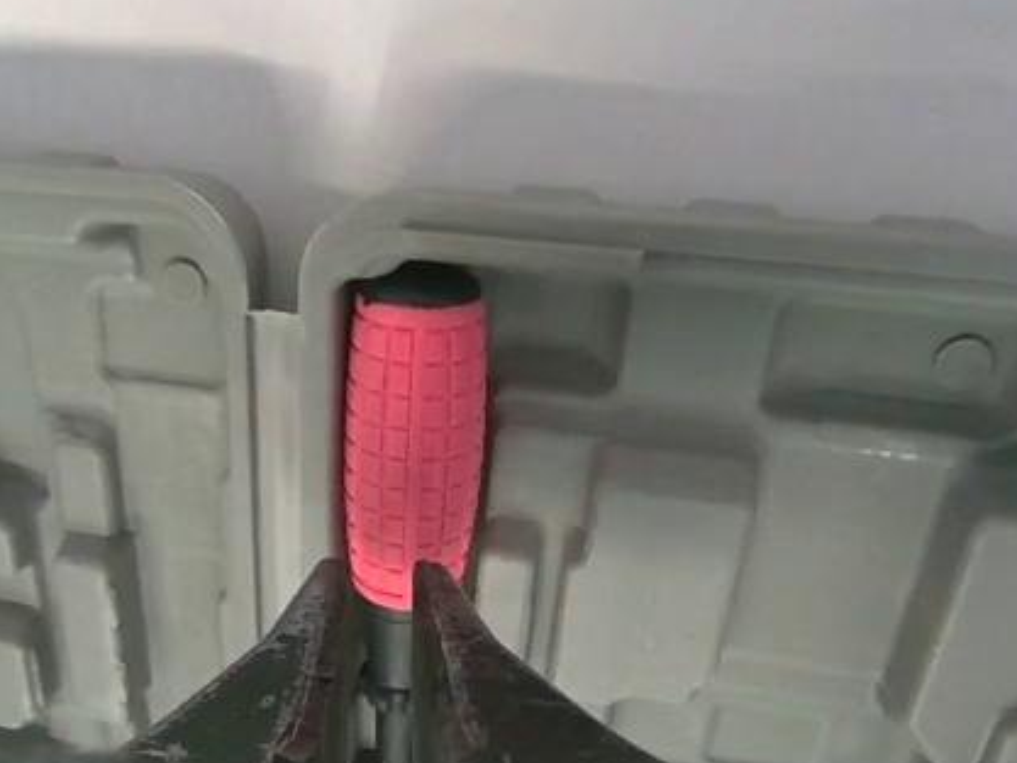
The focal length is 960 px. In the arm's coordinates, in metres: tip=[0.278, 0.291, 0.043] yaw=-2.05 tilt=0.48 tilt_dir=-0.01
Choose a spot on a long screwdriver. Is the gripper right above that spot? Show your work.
Long screwdriver: at (418, 327)
Spot straight below the gripper: (378, 575)
Error right in the image ≈ 0.005 m
Error up in the image ≈ 0.040 m
Image right, in the arm's axes = (cos(yaw), sin(yaw)) = (cos(-2.05), sin(-2.05)) = (-0.461, -0.887)
Image up, in the arm's axes = (-sin(yaw), cos(yaw)) = (0.887, -0.461)
Move = error right · image right + error up · image up = 0.005 · (-0.461, -0.887) + 0.040 · (0.887, -0.461) = (0.033, -0.023) m
Goal = tip + move = (0.278, 0.291) + (0.033, -0.023) = (0.311, 0.268) m
Distance to move = √(0.033² + (-0.023)²) = 0.040 m
Lined up (within 0.02 m)? 0.040 ≥ 0.02, so no
